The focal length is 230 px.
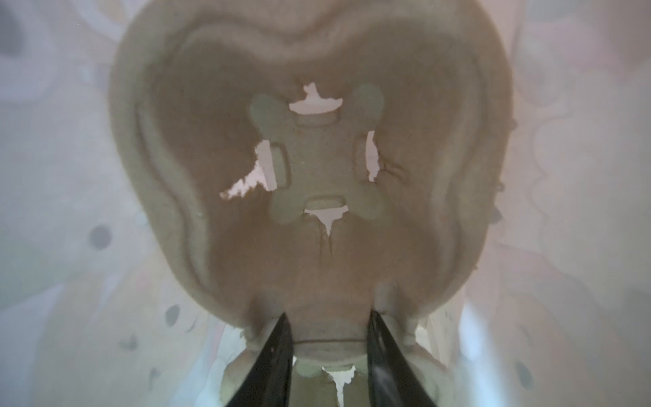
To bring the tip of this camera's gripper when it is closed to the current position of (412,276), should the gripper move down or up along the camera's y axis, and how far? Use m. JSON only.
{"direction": "up", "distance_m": 0.021}

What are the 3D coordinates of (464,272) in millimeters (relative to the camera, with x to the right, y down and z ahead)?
(44, 24, 75)

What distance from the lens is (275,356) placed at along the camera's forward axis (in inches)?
2.86

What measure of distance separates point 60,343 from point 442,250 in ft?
1.04

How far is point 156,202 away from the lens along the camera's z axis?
0.228 feet

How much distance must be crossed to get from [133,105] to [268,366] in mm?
77

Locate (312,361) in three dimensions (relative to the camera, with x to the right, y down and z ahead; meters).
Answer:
(-0.006, 0.060, 0.087)

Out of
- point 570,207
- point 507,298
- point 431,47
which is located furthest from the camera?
point 507,298

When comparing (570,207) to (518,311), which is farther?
(518,311)

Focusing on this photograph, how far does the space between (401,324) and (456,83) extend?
0.08m

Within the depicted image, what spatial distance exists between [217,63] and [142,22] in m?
0.02

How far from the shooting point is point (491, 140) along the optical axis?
2.40 inches

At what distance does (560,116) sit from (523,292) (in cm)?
12.4

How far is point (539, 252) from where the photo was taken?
15.6 cm

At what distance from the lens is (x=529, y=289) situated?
17.1 cm

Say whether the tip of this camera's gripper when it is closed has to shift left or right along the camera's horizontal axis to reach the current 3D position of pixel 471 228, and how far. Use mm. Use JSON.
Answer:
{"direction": "right", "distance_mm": 44}

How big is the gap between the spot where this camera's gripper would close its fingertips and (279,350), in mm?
24

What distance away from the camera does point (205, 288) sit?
0.265ft

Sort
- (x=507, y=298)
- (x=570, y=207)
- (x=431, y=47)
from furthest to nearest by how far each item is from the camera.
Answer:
(x=507, y=298)
(x=570, y=207)
(x=431, y=47)

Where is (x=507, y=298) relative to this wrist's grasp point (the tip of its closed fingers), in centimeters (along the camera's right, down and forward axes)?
(14.0, 2.6, 8.3)

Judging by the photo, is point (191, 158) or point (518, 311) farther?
point (518, 311)

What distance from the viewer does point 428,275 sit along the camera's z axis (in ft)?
0.27

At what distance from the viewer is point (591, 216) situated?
141mm

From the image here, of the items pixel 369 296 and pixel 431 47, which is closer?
pixel 431 47

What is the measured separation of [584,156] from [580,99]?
0.104ft

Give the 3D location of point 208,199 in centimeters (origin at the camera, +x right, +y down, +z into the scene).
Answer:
(-4.1, 0.2, 7.8)

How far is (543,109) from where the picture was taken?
0.384 feet
